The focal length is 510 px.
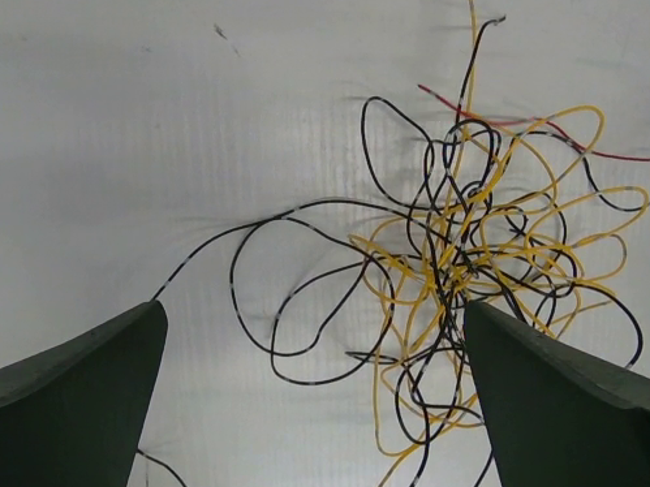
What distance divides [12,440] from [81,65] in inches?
7.61

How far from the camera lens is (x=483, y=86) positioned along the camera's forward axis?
10.00 inches

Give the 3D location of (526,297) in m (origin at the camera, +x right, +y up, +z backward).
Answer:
(0.110, -0.030, -0.279)

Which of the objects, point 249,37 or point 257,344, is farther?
point 257,344

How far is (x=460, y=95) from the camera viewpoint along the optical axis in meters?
0.25

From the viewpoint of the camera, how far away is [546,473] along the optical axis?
97mm

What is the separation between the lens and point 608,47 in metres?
0.26

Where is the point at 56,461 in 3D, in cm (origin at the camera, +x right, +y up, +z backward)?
(-4.7, -3.8, -8.8)

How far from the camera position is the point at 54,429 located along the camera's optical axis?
3.43 inches

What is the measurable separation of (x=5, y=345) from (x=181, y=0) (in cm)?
18.1

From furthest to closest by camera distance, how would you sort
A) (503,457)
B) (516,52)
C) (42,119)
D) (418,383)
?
(418,383) > (516,52) > (42,119) > (503,457)

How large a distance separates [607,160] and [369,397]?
0.588 ft

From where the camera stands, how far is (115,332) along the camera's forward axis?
4.51 inches

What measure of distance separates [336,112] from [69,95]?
4.75 inches

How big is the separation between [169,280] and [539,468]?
19.0cm

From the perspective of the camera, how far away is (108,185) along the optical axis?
234mm

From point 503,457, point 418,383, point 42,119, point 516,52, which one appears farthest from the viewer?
point 418,383

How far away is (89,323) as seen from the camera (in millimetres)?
244

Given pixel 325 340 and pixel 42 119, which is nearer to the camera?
pixel 42 119

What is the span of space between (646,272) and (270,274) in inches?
8.35

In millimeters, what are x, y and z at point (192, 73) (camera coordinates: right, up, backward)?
(-60, 77, -232)

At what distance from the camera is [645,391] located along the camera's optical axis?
0.08 m

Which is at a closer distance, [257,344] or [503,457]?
[503,457]
